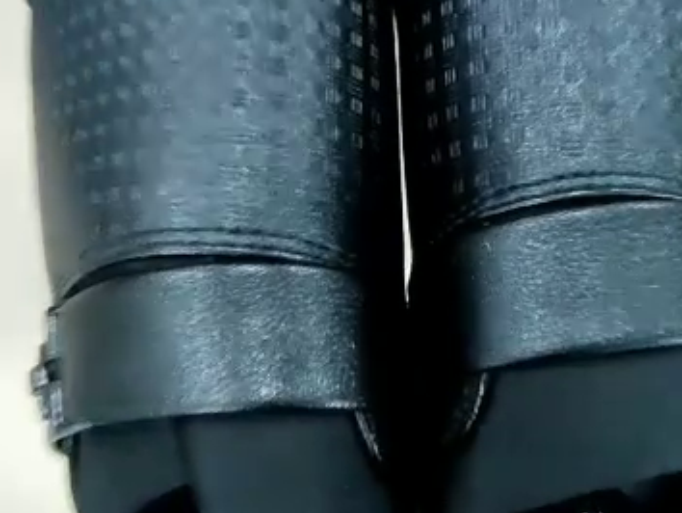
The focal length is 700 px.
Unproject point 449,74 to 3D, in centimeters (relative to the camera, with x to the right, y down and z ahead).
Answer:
(1.7, -2.9, 10.7)

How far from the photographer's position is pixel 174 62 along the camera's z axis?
0.101 meters

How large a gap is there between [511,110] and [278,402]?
5.4 cm

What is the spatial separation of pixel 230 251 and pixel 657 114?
2.64 inches

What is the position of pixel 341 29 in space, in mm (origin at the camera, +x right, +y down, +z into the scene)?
(0, -36, 107)

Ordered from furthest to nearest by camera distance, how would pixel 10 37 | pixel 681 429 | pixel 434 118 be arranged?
1. pixel 10 37
2. pixel 434 118
3. pixel 681 429

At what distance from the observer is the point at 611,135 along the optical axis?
97 millimetres

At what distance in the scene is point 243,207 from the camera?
100 millimetres

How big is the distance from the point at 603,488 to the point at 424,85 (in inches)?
2.70

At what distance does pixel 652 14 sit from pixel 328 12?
0.052m

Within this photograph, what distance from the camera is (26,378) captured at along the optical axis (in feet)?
1.225

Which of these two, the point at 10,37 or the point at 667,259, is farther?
the point at 10,37

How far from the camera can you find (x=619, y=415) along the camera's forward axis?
9.0cm

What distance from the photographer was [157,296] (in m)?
0.099

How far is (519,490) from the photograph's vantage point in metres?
0.093

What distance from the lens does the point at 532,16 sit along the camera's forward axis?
0.100 metres

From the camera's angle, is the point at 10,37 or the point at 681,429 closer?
the point at 681,429

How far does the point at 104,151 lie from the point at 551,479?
8.2cm

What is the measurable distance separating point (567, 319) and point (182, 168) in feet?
0.196

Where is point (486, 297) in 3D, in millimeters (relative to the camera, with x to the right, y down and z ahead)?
(21, 6, 99)

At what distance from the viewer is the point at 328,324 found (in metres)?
0.100

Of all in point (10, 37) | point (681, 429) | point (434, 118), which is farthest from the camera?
point (10, 37)
